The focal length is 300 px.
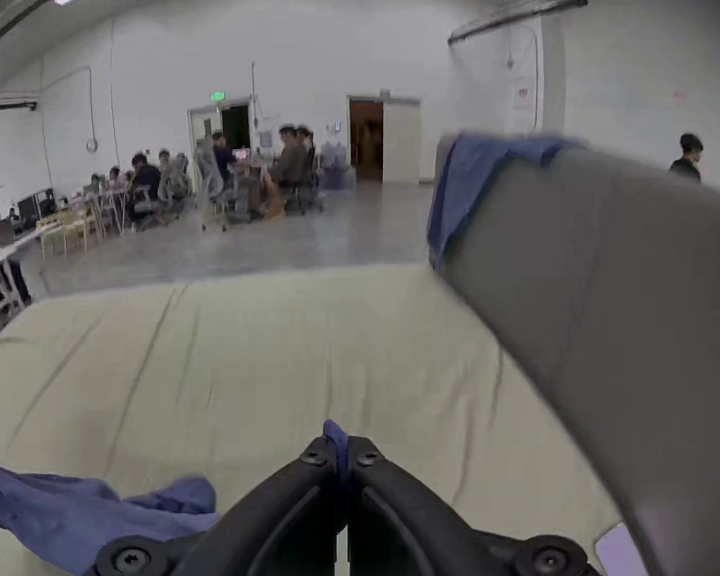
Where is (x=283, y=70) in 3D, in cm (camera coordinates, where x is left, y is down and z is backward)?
(154.5, -471.9, -518.1)

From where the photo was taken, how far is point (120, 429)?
1.398 ft

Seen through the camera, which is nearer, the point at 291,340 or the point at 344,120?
the point at 291,340

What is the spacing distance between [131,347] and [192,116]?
6735 mm

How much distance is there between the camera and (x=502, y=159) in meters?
0.598

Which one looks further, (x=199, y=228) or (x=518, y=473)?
(x=199, y=228)

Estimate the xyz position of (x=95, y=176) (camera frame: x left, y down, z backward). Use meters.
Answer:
(5.625, -2.577, -4.424)

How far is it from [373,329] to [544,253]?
457mm

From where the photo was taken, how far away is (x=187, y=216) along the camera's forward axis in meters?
4.311

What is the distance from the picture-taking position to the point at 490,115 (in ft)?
21.042

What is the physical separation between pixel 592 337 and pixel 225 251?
10.047 ft

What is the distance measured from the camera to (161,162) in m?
3.844

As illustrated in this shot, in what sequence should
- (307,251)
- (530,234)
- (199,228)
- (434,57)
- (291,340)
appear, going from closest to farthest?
(530,234)
(291,340)
(307,251)
(199,228)
(434,57)

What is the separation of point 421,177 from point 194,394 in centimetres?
731.2

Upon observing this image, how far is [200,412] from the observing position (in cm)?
49.9

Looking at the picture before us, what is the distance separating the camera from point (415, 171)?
685.4 centimetres

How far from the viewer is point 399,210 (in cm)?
439.9

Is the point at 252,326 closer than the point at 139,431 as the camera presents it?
No

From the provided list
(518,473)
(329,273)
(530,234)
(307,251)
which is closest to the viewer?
(518,473)

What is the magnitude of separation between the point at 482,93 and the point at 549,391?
8.073 meters

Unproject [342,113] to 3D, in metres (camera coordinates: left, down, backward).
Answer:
(0.337, -3.896, -5.898)

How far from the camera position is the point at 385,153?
21.432 feet

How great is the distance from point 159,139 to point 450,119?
6.801 m
